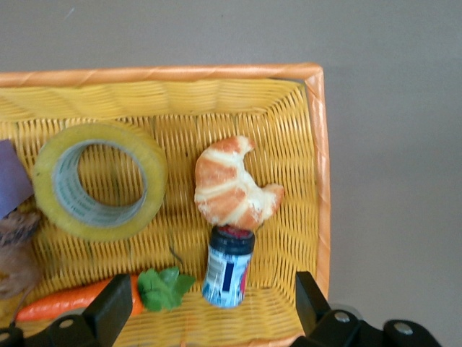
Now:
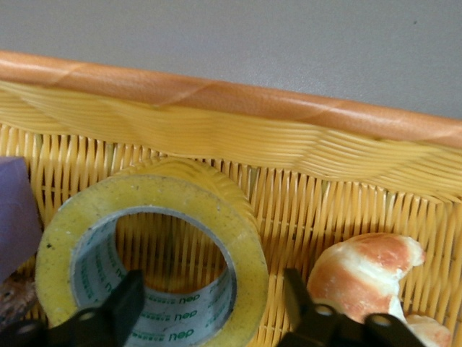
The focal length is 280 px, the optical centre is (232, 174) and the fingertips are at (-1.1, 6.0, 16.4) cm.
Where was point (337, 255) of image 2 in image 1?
[203, 153]
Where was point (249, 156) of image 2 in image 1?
[142, 109]
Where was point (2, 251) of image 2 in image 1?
[11, 190]
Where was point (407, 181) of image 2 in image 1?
[232, 105]
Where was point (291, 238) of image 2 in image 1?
[185, 155]
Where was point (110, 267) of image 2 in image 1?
[78, 193]
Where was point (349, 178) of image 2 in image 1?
[205, 110]
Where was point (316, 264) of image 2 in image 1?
[196, 163]
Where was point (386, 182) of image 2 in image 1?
[225, 109]
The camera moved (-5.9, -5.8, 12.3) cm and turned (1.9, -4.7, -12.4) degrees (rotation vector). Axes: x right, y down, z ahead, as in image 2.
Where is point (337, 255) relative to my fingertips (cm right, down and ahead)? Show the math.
In image 1: (203, 153)
Lens distortion: small
With the camera's turn undone = (203, 153) rotated by (-1.9, 4.7, 12.4) degrees = (230, 159)
Disparity in x = 230 - 337 = -107 px
Pixels from centre = 230 - 232 = -2 px
Depth = (focal length * move right - pixels from centre * move ahead) / disparity = (280 * (-5.9) - (-2) * 12.3) / (-107) = (-1652 - (-24.6)) / (-107) = -1627.4 / (-107) = 15.2 cm
Right of the camera = (x - centre x) * depth / focal length = (337 - 232) * 15.2 / 280 = 5.7 cm
Down from the camera = (y - centre y) * depth / focal length = (255 - 174) * 15.2 / 280 = 4.4 cm
Offset = (right, down, depth) - fingertips = (5.7, 4.4, 15.2) - (-1.1, 6.0, 16.4) = (6.8, -1.6, -1.2) cm
Between the fingers? no
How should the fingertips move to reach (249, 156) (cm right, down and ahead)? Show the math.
In image 1: (142, 109)
Lens distortion: small
With the camera's turn undone = (142, 109) rotated by (-1.9, 4.7, 12.4) degrees = (182, 105)
Disparity in x = 182 - 249 = -67 px
Pixels from centre = 182 - 232 = -50 px
Depth = (focal length * move right - pixels from centre * move ahead) / disparity = (280 * (-5.9) - (-50) * 12.3) / (-67) = (-1652 - (-615)) / (-67) = -1037 / (-67) = 15.5 cm
Right of the camera = (x - centre x) * depth / focal length = (249 - 232) * 15.5 / 280 = 0.9 cm
Down from the camera = (y - centre y) * depth / focal length = (156 - 174) * 15.5 / 280 = -1.0 cm
Offset = (right, down, depth) - fingertips = (0.9, -1.0, 15.5) - (-1.1, 6.0, 16.4) = (2.0, -7.0, -0.9) cm
Between the fingers? no
